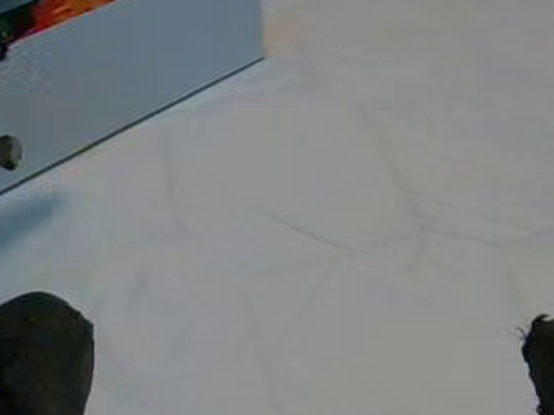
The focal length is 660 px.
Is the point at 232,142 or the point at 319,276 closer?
the point at 319,276

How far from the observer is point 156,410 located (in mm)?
251

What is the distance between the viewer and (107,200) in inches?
12.87

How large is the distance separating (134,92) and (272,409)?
18.8 cm

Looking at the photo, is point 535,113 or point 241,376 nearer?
point 241,376

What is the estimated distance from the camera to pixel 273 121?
1.214 feet

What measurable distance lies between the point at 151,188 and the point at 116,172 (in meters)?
0.02

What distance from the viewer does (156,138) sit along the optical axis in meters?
0.36

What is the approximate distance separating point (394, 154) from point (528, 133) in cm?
7.5

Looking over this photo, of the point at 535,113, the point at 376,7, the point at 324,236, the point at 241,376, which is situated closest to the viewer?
the point at 241,376

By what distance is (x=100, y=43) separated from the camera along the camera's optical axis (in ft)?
1.07

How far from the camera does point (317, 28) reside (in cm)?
43.9

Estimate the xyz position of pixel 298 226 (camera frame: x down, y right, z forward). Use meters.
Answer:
(0.009, 0.010, 0.313)

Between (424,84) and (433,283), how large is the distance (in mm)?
148

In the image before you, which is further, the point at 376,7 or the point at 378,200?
the point at 376,7

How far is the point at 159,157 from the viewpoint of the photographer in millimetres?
350

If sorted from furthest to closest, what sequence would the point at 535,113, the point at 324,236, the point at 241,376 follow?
the point at 535,113 → the point at 324,236 → the point at 241,376

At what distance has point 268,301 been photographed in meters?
0.28

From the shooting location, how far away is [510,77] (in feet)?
1.31

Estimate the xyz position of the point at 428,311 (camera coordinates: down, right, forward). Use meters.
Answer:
(0.044, 0.064, 0.279)

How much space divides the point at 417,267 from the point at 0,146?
0.656 feet

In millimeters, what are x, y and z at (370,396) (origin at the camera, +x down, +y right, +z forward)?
(73, 36, 252)

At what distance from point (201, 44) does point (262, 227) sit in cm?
12.2
